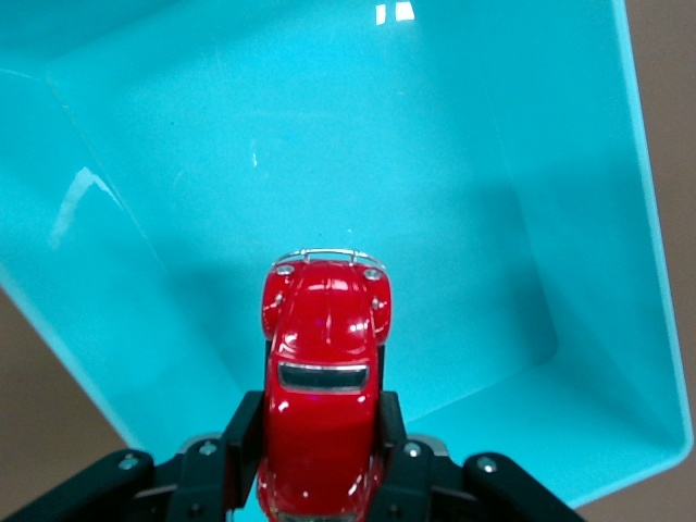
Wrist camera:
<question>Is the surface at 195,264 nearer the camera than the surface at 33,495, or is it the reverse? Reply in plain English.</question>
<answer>the surface at 195,264</answer>
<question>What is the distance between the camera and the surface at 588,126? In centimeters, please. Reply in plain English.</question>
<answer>18.8 centimeters.</answer>
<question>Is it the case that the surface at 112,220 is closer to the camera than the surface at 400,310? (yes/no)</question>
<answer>yes</answer>
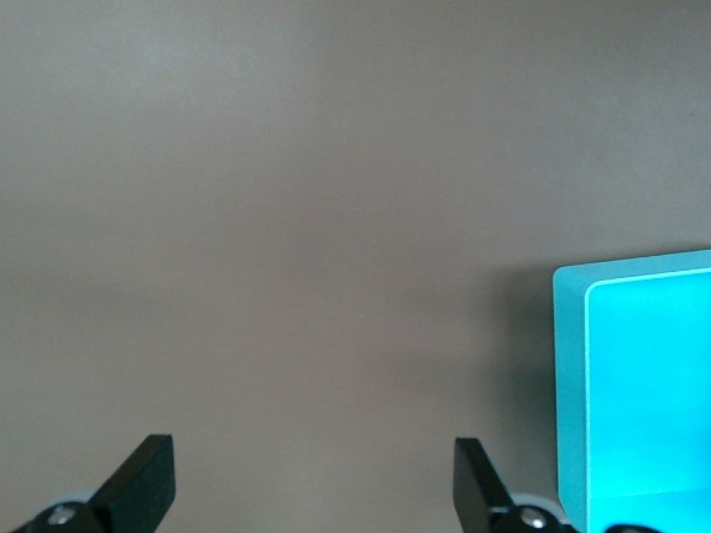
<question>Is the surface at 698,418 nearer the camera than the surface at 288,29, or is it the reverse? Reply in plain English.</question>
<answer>the surface at 288,29</answer>
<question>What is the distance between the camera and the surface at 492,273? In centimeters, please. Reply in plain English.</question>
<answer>52.7 centimeters.</answer>
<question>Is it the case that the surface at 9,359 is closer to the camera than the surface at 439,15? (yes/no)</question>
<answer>no</answer>
